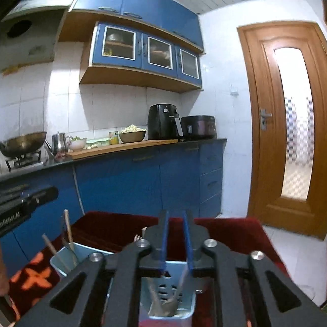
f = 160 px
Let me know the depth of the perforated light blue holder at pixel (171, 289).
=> around 15.8 cm
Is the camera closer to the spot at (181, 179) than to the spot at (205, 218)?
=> no
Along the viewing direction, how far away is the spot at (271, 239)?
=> around 91.4 cm
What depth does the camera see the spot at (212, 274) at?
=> around 6.0 cm
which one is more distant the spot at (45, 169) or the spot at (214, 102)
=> the spot at (214, 102)
